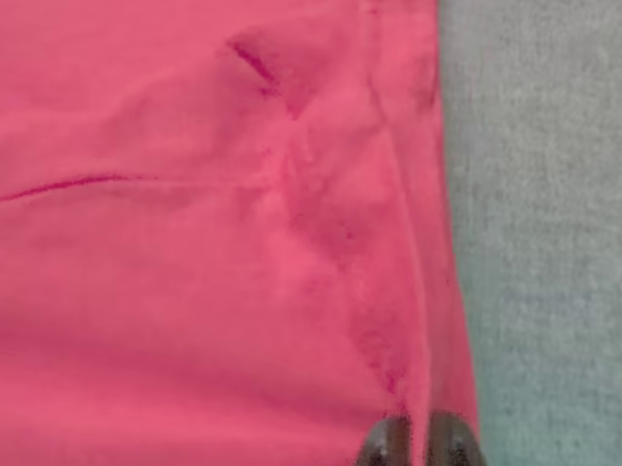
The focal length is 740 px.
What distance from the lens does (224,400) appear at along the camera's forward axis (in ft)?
0.391

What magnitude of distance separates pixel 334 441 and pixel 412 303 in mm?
26

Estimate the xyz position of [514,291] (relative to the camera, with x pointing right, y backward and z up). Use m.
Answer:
(0.038, -0.137, -0.011)

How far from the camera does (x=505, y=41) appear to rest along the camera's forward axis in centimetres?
16.9

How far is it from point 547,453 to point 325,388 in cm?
4.1

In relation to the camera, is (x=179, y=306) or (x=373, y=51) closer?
(x=179, y=306)

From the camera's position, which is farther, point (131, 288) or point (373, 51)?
point (373, 51)

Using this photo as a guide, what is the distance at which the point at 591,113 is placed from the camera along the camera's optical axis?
15.8 centimetres

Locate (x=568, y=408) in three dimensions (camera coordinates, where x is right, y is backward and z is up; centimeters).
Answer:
(4.5, -12.5, -3.1)

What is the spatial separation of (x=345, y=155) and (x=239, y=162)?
0.020 meters

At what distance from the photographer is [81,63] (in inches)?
6.05

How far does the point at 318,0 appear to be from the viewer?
16.1 cm

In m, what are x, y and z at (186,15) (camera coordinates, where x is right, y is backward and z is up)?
(-0.024, -0.160, 0.043)

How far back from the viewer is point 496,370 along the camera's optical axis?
0.129 m

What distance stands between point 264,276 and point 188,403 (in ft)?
0.080

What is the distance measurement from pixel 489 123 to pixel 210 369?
0.079 m

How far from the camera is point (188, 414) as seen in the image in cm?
11.9

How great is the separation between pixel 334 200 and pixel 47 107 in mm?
58

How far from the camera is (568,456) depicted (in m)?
0.121

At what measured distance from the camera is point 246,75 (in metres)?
0.149
